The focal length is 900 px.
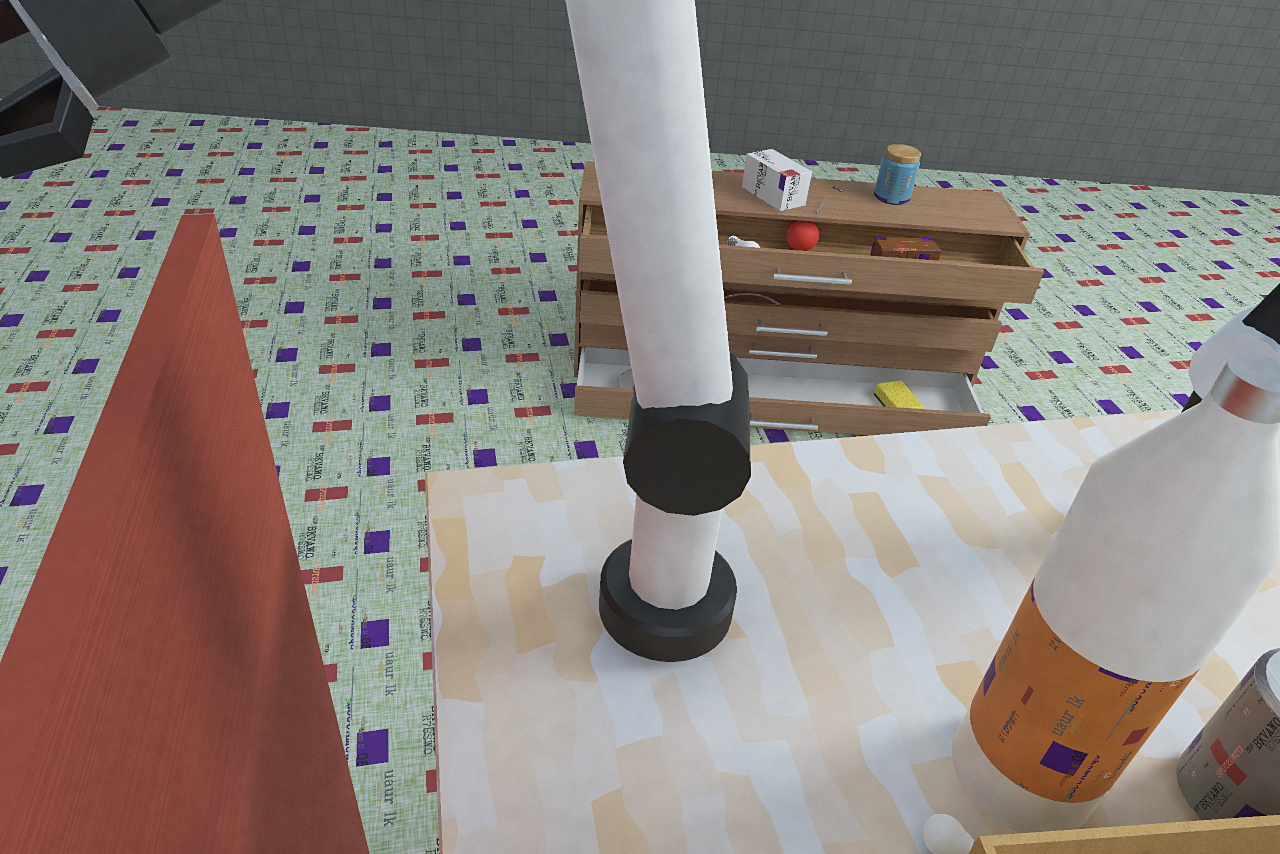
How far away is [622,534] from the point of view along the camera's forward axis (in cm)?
71.4

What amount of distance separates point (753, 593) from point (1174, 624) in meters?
0.31

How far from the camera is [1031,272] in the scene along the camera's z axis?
1.70 meters

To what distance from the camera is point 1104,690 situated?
1.495ft

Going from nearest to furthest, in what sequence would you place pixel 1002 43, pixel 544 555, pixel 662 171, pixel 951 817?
pixel 662 171 < pixel 951 817 < pixel 544 555 < pixel 1002 43

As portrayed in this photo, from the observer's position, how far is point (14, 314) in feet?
6.84

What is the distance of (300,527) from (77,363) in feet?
2.52

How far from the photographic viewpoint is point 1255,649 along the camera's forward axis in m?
0.67

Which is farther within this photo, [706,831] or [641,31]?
[706,831]

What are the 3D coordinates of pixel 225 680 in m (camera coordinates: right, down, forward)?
(-0.247, 0.151, 0.535)

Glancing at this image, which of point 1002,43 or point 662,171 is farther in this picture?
point 1002,43

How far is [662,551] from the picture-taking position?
581mm

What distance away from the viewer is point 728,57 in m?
2.96

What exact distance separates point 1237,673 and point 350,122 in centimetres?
311.2

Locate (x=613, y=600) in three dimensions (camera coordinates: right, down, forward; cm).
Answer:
(-1.8, 11.9, 61.6)

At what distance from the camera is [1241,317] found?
648 mm

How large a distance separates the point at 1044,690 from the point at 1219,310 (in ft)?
8.24
